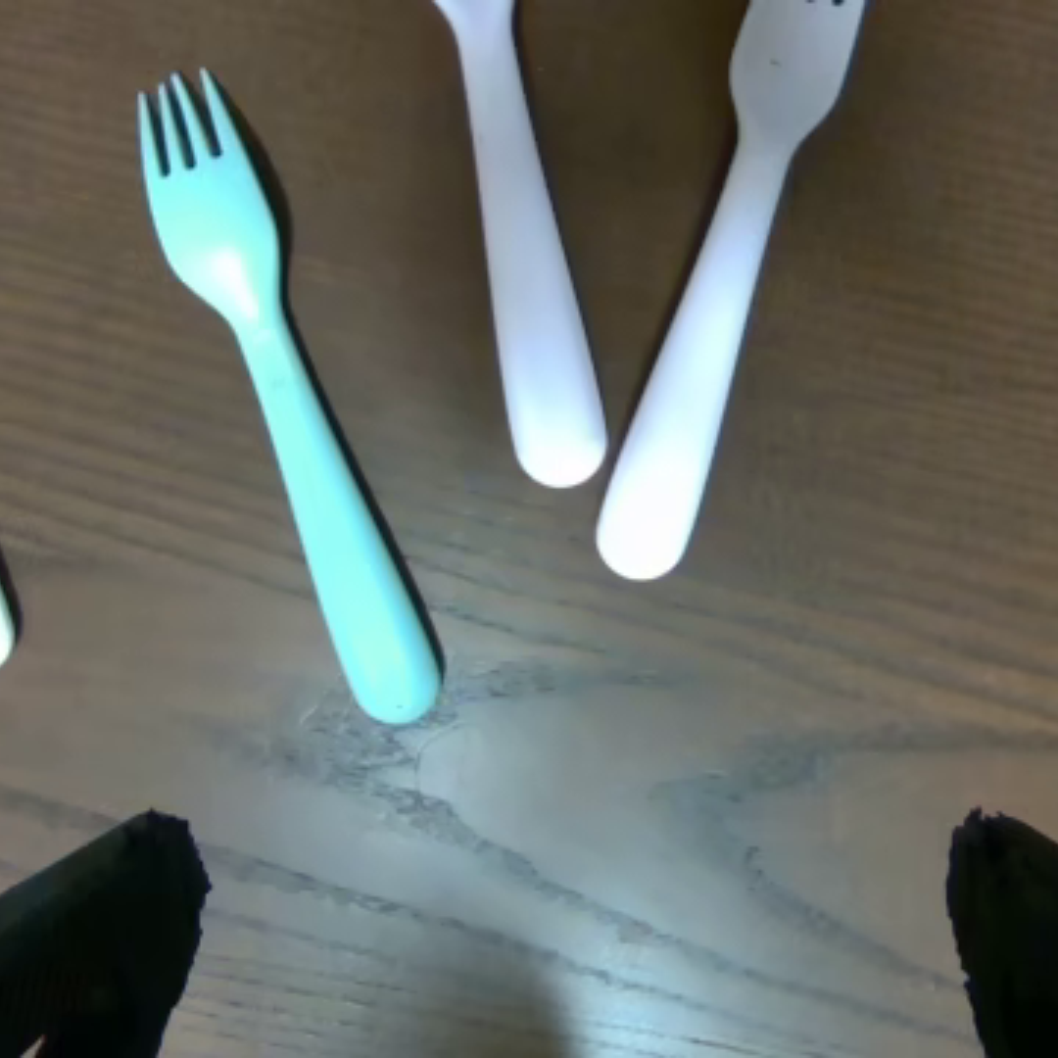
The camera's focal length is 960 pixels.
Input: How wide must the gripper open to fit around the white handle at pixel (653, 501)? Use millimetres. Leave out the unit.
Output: 17
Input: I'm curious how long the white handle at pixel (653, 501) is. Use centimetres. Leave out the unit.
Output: 10.4
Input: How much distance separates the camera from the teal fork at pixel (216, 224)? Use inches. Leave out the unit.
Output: 8.4
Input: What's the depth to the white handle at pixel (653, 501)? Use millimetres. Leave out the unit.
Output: 227
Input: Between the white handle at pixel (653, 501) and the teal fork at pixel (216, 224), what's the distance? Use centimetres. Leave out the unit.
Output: 11.7
